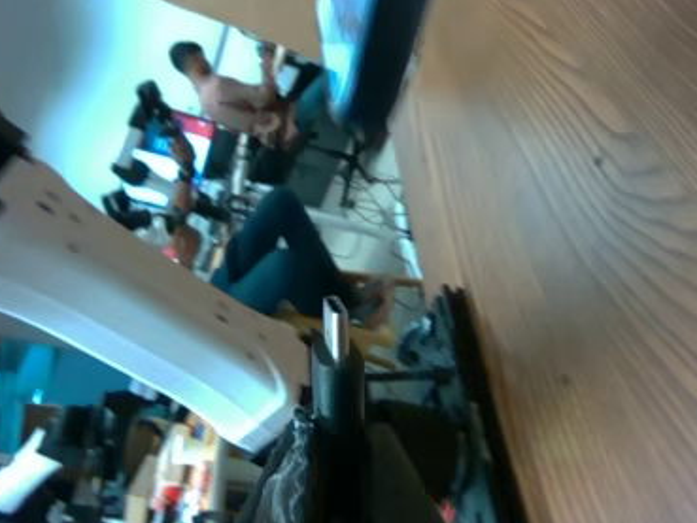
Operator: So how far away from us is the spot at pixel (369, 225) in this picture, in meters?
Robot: The depth is 3.457 meters.
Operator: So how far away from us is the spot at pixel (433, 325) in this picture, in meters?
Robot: The depth is 0.533 meters.
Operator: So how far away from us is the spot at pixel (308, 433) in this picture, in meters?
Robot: The depth is 0.087 meters.
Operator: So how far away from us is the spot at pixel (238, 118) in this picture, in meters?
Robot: The depth is 3.143 meters.
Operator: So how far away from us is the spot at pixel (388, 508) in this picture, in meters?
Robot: The depth is 0.068 meters.
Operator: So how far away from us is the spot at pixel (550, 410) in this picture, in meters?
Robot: The depth is 0.393 meters.
